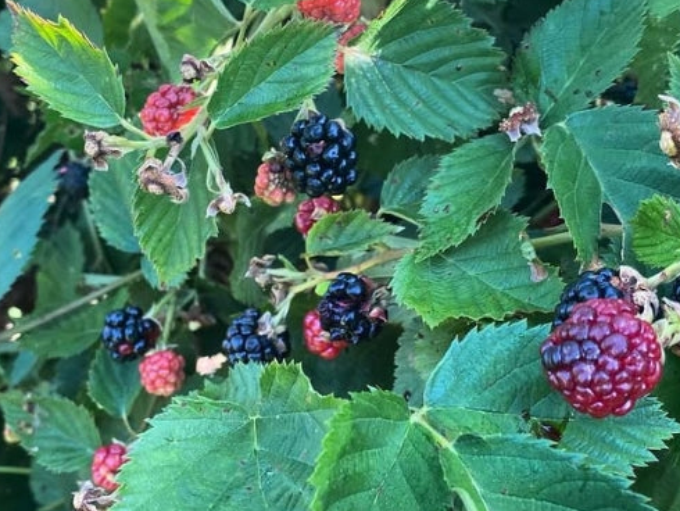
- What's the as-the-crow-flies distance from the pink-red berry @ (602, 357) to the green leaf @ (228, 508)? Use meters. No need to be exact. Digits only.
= 0.09
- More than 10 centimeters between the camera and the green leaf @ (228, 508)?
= Yes
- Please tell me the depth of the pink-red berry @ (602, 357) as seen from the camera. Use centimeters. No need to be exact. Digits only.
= 23
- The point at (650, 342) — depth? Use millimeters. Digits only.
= 230
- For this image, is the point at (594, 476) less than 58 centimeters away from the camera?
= Yes
